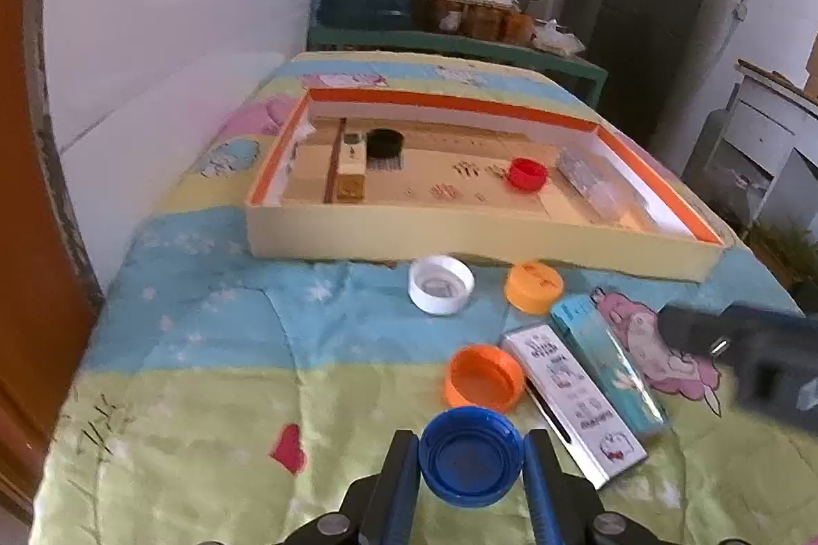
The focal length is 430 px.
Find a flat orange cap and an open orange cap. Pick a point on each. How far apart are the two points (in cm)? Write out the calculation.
Flat orange cap: at (532, 283), depth ~ 21.1 cm
Open orange cap: at (483, 378), depth ~ 17.3 cm
Gap in the image plane ~ 5.0 cm
Depth gap = 21.1 - 17.3 = 3.8 cm
Total distance = sqrt(gap in the image plane**2 + depth gap**2) = sqrt(5.0**2 + 3.8**2) = 6.3 cm
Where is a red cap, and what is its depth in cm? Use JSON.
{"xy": [524, 173], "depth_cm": 31.1}
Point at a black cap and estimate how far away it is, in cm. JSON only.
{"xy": [384, 146], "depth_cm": 28.5}
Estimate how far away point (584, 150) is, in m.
0.403
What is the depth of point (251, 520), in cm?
11.5
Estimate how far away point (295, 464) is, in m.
0.133
